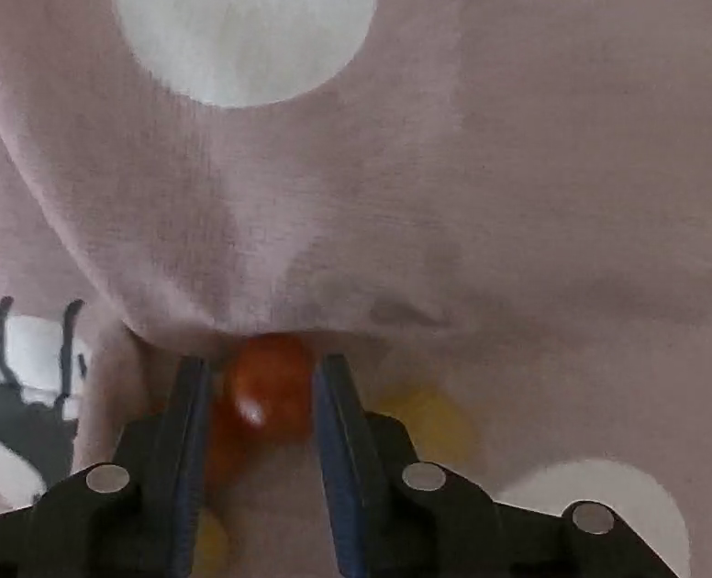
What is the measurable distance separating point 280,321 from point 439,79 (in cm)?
7.0

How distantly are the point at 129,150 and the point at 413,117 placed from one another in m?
0.068

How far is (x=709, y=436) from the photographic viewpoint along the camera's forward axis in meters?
0.124

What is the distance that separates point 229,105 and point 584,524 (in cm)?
11.4

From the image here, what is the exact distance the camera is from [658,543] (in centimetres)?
12.0

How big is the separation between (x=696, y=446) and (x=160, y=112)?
161 mm

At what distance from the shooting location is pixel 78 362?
0.145 m

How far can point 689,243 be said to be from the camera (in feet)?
0.385

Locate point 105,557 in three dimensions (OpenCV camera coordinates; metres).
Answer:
(-0.033, 0.039, 0.068)

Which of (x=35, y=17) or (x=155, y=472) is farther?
(x=35, y=17)

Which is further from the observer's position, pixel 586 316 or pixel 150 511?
pixel 586 316

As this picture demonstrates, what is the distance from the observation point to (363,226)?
0.127 meters

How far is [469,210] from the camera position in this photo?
12.4 centimetres

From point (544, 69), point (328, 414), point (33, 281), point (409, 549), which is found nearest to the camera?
point (409, 549)

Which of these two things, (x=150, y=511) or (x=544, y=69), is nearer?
(x=150, y=511)

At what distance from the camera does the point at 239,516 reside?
0.145 meters

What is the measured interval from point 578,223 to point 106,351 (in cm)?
12.0

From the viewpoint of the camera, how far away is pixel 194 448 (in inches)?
3.75

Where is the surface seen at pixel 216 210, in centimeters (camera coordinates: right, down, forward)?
(-3.3, -1.8, 13.0)

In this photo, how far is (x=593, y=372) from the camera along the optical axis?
0.137 m

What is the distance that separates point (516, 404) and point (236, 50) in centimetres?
11.2

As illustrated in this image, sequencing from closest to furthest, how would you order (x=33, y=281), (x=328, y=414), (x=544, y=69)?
(x=328, y=414) < (x=544, y=69) < (x=33, y=281)

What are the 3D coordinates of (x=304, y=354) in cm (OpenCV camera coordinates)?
(-1.2, 1.6, 13.7)
